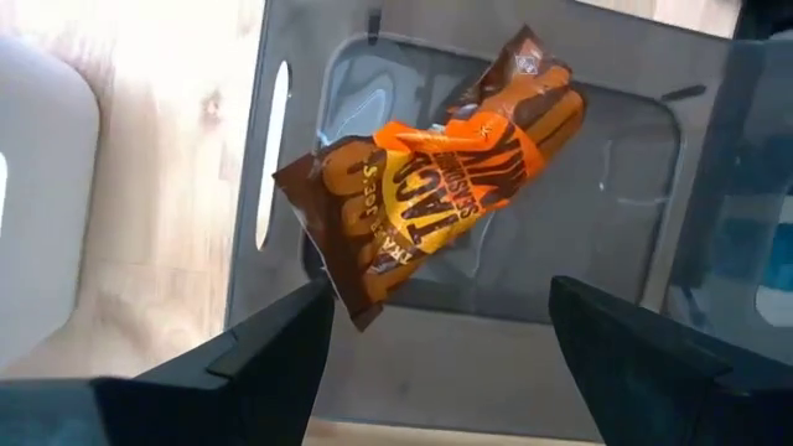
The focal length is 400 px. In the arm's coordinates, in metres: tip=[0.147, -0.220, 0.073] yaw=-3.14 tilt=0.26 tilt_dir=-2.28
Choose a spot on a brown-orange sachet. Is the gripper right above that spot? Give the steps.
Brown-orange sachet: at (433, 197)
Spot straight below the gripper: (408, 261)
Gap right in the image: about 0.008 m
Gap up in the image: about 0.025 m
Image right, in the arm's axes = (cos(yaw), sin(yaw)) = (cos(-3.14), sin(-3.14)) = (-1.000, -0.002)
Image up, in the arm's axes = (-sin(yaw), cos(yaw)) = (0.002, -1.000)
Move = gap right * image right + gap up * image up = 0.008 * (-1.000, -0.002) + 0.025 * (0.002, -1.000) = (-0.008, -0.025) m
Target = tip + move = (0.147, -0.220) + (-0.008, -0.025) = (0.139, -0.245) m
Distance to move = sqrt((-0.008)^2 + (-0.025)^2) = 0.026 m
Lined up (within 0.02 m)? 0.026 >= 0.02, so no
